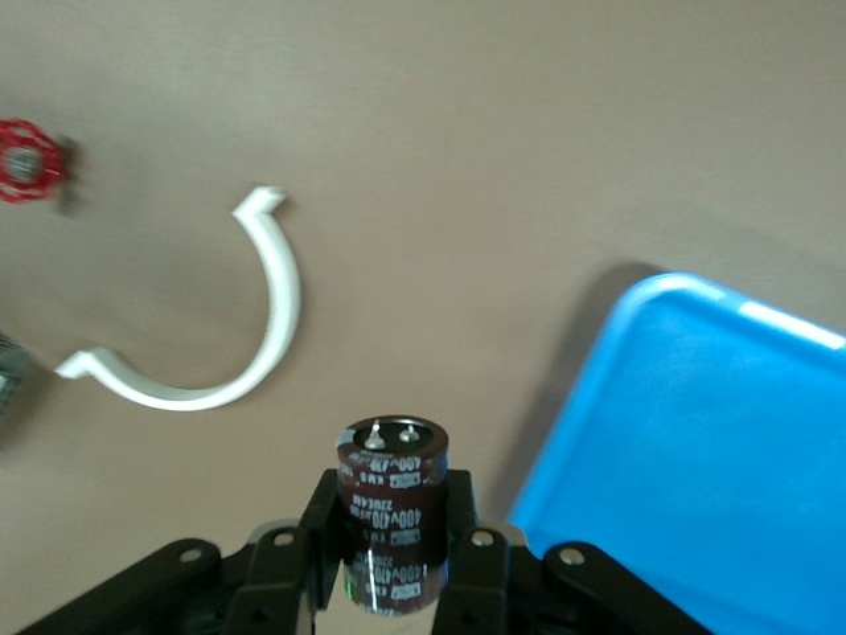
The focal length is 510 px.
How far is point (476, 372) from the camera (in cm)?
36.5
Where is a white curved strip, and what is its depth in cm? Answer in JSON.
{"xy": [98, 363], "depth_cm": 35.2}
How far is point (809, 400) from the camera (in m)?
0.35
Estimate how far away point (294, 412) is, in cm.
37.7
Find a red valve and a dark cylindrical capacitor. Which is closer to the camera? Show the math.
Red valve: pixel (31, 155), depth ~ 32.2 cm
Dark cylindrical capacitor: pixel (391, 472), depth ~ 12.2 cm
Depths: 12.2 < 32.2
Closer to the camera: dark cylindrical capacitor
